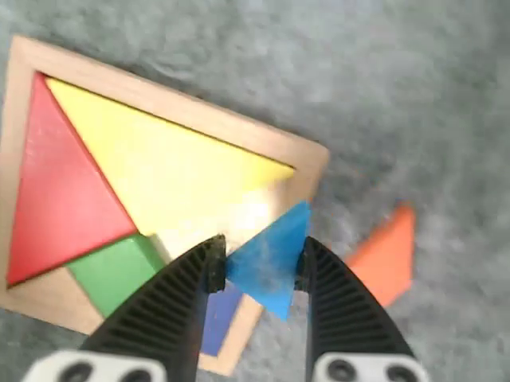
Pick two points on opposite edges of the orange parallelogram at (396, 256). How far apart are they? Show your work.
True size ≈ 2.4 cm
Opposite edges: (373, 232), (412, 273)
Apparent size = √((412 - 373)² + (273 - 232)²) = 57 px
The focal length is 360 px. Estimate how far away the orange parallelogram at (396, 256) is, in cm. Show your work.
Depth = focal length × true size / apparent size = 360 × 2.4 / 57 = 15.2 cm
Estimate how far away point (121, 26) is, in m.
0.137
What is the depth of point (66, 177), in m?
0.144
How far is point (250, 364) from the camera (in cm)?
18.7
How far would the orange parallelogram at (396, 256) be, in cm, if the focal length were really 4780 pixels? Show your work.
Depth = focal length × true size / apparent size = 4780 × 2.4 / 57 = 201.3 cm
